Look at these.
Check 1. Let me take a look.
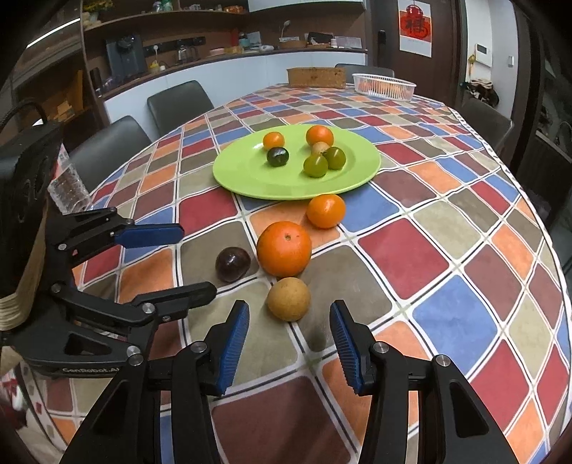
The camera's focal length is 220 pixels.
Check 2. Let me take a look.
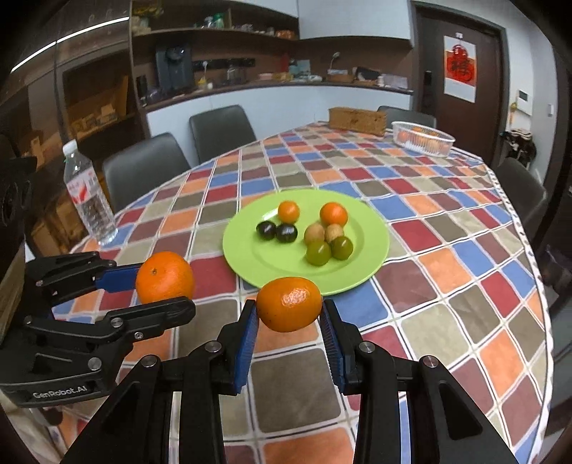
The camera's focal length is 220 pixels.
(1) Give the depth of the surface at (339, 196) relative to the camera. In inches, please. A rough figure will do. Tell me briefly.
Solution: About 14 in.
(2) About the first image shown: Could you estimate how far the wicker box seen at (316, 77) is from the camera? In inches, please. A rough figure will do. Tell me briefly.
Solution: Roughly 29 in.
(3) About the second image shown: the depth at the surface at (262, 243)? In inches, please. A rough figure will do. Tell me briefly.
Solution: Estimated at 12 in.
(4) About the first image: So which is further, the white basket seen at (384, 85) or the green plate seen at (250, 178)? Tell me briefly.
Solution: My answer is the white basket.
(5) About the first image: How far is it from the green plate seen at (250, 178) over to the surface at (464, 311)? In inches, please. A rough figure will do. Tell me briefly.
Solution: Close to 10 in.
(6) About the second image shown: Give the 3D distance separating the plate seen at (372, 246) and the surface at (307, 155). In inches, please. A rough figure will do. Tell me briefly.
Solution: Around 16 in.
